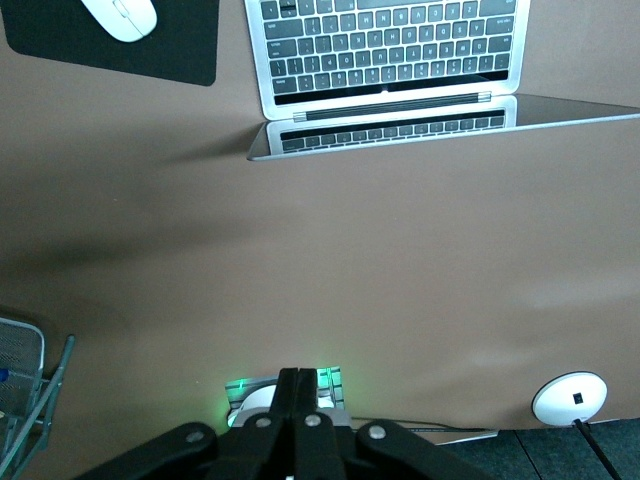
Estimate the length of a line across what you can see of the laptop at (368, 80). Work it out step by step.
Actual size ≈ 30.5 cm
Edge pixels: (258, 80), (519, 80)
Size in the image = 519 − 258 = 261 px
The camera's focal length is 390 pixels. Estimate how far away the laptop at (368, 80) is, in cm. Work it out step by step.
Depth = focal length × actual size / size in the image = 390 × 30.5 / 261 = 45.6 cm
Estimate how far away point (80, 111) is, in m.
0.43
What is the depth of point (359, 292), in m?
0.58
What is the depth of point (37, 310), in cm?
55.0
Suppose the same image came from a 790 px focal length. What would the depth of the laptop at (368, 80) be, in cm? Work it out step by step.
Depth = focal length × actual size / size in the image = 790 × 30.5 / 261 = 92.3 cm
